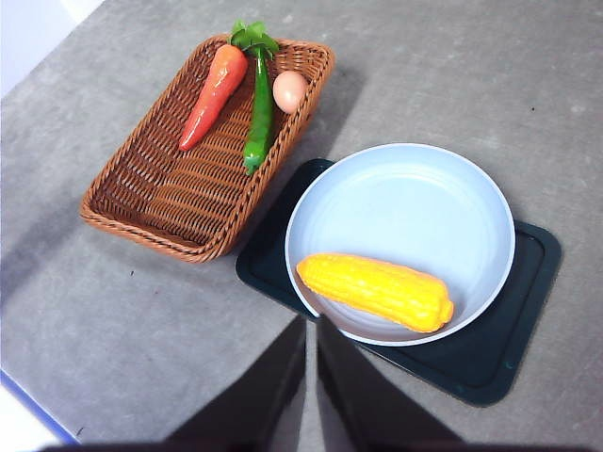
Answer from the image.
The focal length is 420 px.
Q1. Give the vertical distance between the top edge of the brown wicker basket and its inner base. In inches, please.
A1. 2.2 inches

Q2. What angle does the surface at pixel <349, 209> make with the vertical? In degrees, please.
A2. 78 degrees

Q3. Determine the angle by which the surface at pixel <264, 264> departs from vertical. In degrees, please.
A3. 89 degrees

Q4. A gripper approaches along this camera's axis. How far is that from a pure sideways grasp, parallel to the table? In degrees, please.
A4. 56 degrees

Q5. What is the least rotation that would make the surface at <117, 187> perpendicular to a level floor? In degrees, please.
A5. 20 degrees

